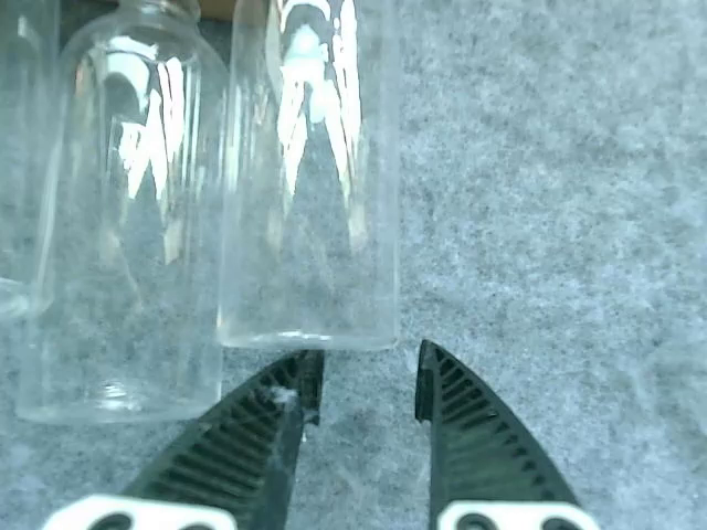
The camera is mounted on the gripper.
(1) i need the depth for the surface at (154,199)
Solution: 14.2 cm
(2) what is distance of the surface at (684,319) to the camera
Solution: 13.8 cm
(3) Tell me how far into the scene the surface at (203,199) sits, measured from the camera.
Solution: 14.2 cm
